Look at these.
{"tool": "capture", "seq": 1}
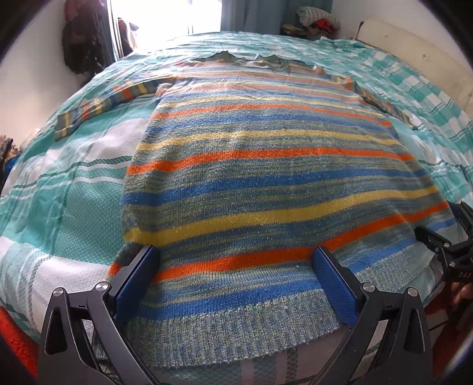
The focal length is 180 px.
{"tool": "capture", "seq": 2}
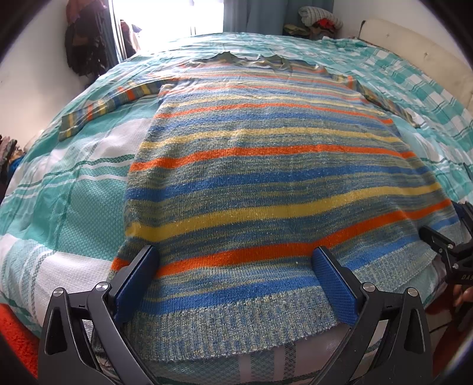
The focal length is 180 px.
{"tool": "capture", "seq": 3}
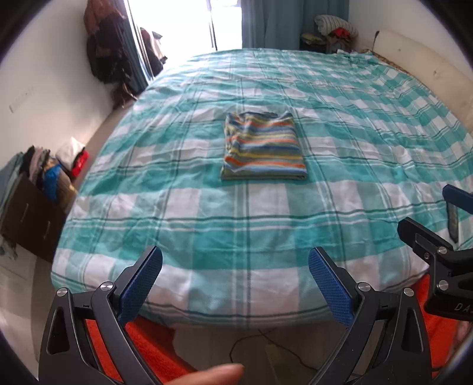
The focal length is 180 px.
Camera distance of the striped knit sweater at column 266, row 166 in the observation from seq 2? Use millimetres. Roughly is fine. ~124 mm.
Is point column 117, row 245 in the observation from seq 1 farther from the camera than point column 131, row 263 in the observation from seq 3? No.
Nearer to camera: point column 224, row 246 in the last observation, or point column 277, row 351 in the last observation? Point column 224, row 246 in the last observation.
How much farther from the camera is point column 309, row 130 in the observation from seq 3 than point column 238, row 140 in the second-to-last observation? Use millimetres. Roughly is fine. 325 mm.
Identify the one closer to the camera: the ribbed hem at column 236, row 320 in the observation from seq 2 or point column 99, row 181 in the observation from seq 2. The ribbed hem at column 236, row 320 in the observation from seq 2.
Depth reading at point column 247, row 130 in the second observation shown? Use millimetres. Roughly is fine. ~151 mm.
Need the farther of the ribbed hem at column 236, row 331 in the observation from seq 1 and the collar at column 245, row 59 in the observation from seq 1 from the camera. The collar.
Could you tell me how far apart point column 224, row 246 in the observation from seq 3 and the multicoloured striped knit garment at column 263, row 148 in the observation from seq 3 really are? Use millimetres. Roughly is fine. ~247 mm.
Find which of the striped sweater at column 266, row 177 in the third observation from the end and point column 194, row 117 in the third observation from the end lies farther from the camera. Point column 194, row 117 in the third observation from the end.
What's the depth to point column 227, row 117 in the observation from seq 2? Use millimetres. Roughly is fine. ~166 mm.
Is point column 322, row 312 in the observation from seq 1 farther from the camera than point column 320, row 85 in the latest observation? No.
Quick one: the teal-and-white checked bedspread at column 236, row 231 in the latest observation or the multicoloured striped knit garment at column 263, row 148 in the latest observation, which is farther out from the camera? The multicoloured striped knit garment.
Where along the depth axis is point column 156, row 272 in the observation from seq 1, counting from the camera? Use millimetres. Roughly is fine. ~93 mm.
